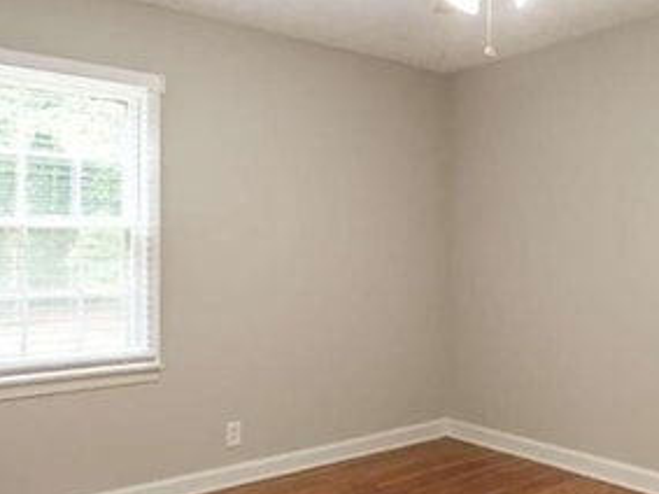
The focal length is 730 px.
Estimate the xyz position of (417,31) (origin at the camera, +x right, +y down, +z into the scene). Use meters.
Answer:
(0.51, -1.22, 4.08)

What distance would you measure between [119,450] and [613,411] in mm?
2585

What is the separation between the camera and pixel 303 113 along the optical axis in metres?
4.30

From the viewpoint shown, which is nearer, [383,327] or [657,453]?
[657,453]

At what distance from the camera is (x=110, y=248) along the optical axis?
3.66 metres

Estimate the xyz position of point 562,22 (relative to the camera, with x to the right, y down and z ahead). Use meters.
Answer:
(1.27, -1.22, 3.83)

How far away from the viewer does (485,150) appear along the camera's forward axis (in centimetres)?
471

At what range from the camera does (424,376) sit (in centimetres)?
486

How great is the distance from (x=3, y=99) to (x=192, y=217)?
1.02 m

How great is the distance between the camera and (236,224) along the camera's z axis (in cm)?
405

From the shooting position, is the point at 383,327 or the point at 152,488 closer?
the point at 152,488

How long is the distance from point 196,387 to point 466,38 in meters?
2.47

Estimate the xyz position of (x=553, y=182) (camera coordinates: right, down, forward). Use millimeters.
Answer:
(1347, -384, 4244)

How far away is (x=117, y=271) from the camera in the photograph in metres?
3.69

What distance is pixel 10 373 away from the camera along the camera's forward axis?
338 centimetres

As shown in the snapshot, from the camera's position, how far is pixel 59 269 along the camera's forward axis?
3.52 metres

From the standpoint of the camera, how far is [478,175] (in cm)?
476

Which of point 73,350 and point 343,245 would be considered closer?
point 73,350

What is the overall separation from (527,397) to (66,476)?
102 inches

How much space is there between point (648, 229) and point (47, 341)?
3.02 m

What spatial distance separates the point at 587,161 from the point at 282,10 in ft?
6.14
